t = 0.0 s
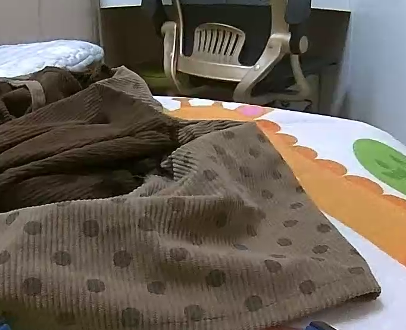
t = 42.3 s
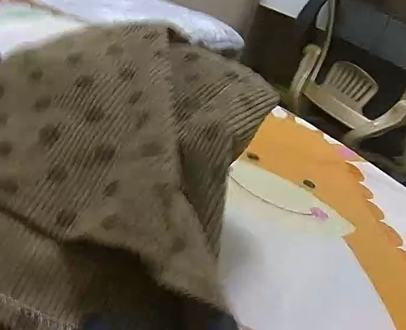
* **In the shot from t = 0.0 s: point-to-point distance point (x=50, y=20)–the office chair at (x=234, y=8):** 0.666 metres
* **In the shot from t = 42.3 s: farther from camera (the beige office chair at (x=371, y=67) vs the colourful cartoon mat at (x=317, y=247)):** the beige office chair
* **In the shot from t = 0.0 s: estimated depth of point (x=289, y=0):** 1.191 metres
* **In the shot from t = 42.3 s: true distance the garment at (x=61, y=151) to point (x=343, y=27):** 1.496 metres
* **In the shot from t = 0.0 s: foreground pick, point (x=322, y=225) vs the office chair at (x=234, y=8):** point (x=322, y=225)
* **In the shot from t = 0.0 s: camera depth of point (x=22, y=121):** 0.380 metres
